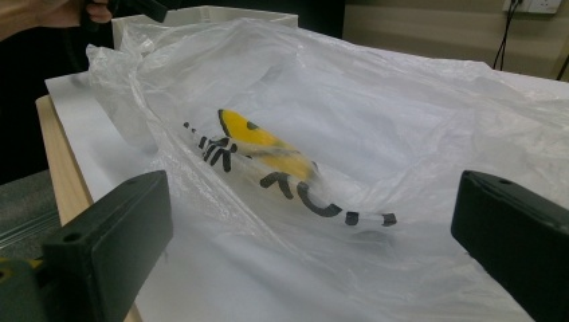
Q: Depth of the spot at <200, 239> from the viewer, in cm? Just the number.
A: 18.5
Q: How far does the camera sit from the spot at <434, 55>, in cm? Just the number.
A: 146.6
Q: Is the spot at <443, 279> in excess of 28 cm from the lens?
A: No.
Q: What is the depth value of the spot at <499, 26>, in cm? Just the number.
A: 121.2
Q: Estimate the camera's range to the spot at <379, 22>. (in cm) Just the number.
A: 159.1
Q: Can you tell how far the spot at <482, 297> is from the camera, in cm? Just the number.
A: 14.4
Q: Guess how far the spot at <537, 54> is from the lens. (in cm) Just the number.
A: 117.7
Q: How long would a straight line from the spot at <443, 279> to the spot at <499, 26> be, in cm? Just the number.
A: 147.8
